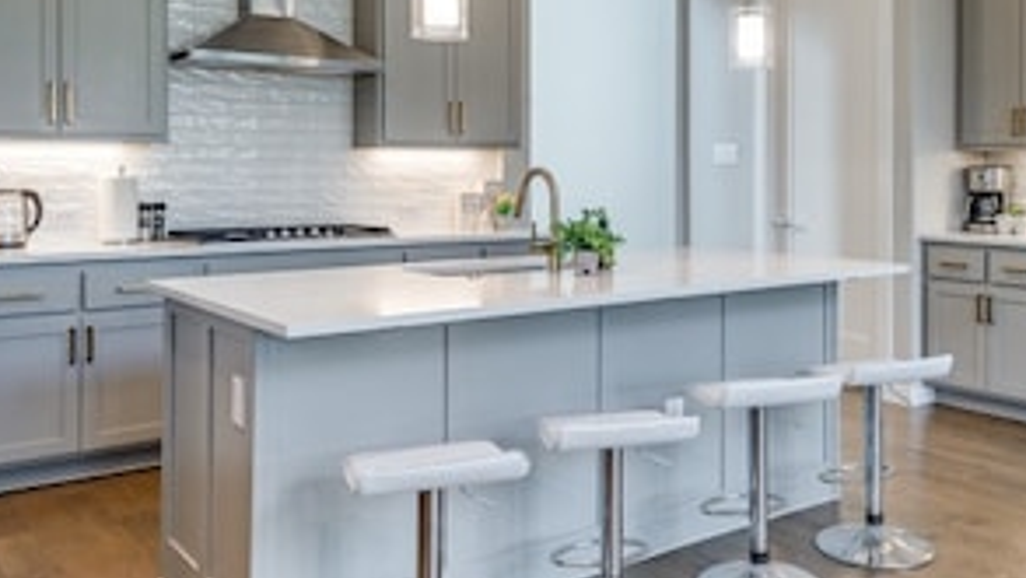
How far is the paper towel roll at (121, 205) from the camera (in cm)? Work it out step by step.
Endpoints: (119, 169), (118, 243)
Physical size ≈ 32.2 cm
Size in the image = √((119 − 118)² + (243 − 169)²) = 74 px
Focal length ≈ 1060 px
Depth = focal length × physical size / size in the image = 1060 × 32.2 / 74 = 461.2 cm
